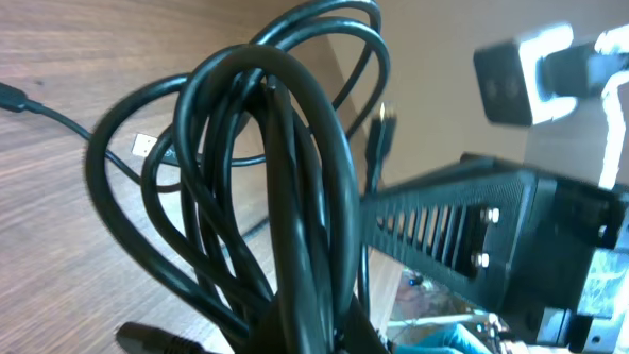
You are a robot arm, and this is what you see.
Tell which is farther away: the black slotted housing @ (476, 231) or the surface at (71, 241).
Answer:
surface at (71, 241)
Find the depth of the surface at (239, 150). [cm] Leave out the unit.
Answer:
47.3
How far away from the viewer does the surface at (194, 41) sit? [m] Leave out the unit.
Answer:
0.455
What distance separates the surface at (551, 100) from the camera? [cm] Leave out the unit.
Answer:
14.8
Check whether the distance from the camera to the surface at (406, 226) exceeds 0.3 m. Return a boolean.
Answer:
False
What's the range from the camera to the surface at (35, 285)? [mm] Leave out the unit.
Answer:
247
